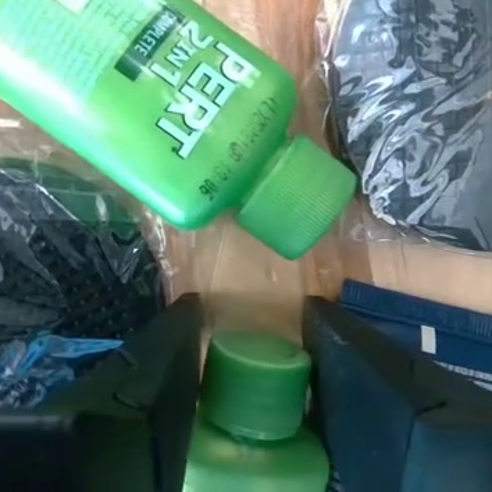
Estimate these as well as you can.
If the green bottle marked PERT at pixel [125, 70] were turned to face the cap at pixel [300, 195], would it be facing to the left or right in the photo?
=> Right.
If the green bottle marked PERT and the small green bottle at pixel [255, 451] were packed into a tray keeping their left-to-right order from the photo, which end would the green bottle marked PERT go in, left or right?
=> Left.
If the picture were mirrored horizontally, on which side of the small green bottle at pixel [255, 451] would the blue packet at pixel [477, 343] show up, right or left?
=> Left.
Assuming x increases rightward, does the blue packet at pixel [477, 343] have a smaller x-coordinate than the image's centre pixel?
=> No.
